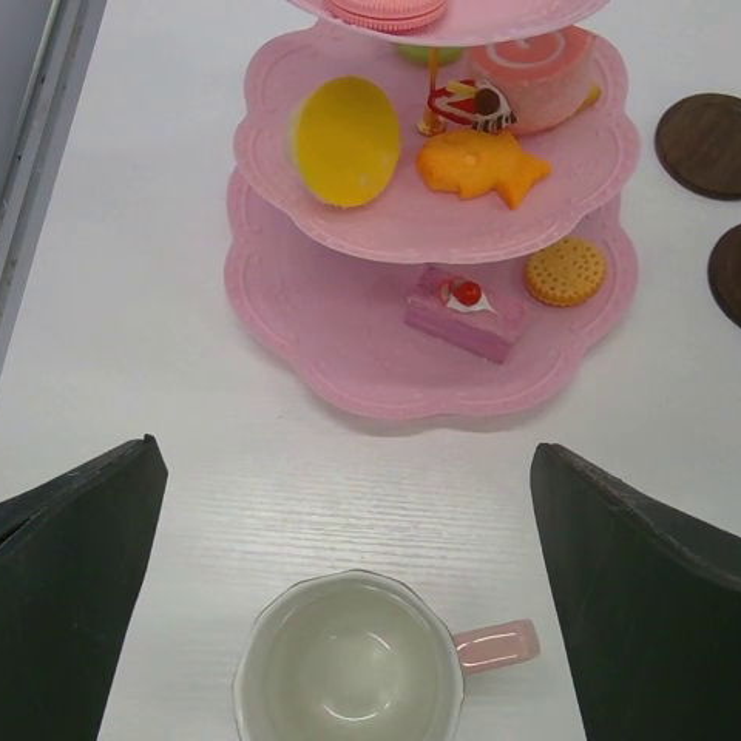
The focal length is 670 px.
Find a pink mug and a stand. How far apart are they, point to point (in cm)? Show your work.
Pink mug: pixel (348, 680), depth ~ 31.5 cm
Stand: pixel (324, 363), depth ~ 40.2 cm
Gap across the image ~ 15.2 cm
Depth gap = 40.2 - 31.5 = 8.7 cm
Straight-line distance = sqrt(gap across the image**2 + depth gap**2) = sqrt(15.2**2 + 8.7**2) = 17.5 cm
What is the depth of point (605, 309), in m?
0.409
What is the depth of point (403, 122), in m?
0.347
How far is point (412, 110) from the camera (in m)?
0.349
